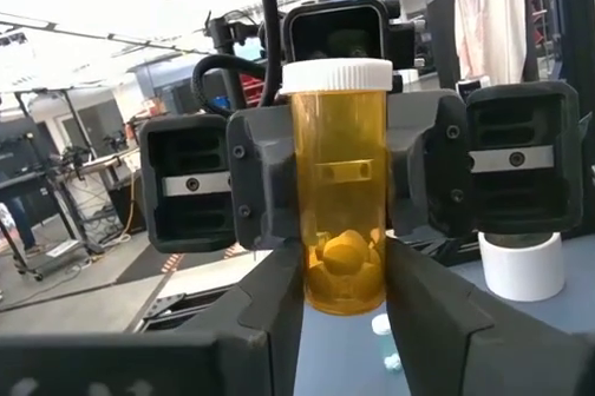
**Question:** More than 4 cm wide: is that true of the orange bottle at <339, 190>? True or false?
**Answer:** False

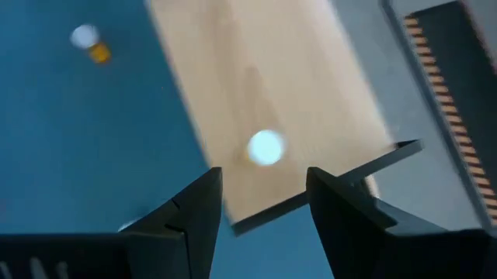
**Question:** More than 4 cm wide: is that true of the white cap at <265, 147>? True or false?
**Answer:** False

